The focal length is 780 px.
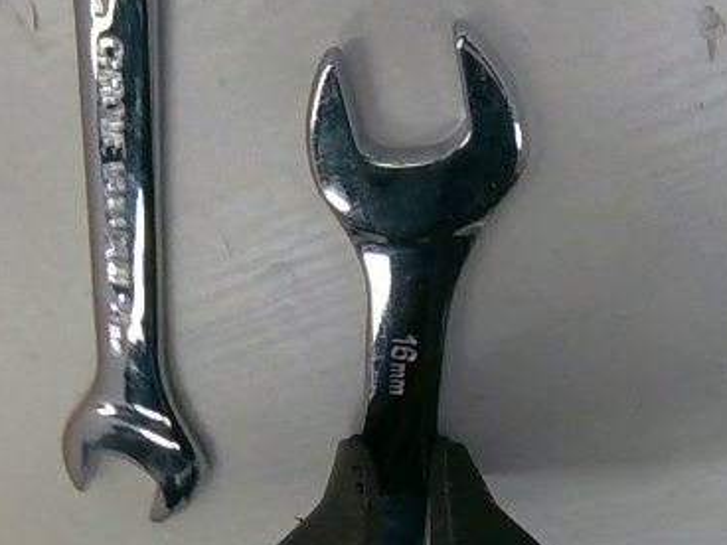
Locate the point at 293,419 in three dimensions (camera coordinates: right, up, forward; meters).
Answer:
(-0.013, -0.028, 0.149)

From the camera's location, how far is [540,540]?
151mm

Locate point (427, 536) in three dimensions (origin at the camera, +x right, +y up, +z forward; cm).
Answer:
(1.3, -5.2, 14.8)

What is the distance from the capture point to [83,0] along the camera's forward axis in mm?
123

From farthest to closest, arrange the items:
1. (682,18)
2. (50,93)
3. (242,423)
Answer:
(242,423) → (50,93) → (682,18)

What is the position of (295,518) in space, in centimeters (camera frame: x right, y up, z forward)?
(-1.4, -5.1, 16.0)

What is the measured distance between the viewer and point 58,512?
0.172 meters

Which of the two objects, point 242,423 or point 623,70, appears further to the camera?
point 242,423

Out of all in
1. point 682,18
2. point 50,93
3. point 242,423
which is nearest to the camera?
point 682,18

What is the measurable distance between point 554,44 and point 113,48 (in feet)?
0.218

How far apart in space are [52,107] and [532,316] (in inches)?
3.40

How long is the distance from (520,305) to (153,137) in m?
0.066

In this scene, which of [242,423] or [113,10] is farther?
[242,423]

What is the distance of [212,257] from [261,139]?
24 mm

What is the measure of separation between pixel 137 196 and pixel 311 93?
36 millimetres

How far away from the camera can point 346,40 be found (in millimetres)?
118

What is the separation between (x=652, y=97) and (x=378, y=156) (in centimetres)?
4.2

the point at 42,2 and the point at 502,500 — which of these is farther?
the point at 502,500

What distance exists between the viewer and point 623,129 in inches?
4.56

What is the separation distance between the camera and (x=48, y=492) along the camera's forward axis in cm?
17.0

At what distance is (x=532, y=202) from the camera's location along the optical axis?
12.3 cm

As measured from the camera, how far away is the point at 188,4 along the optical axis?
0.121m

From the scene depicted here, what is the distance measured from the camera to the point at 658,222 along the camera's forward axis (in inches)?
4.74
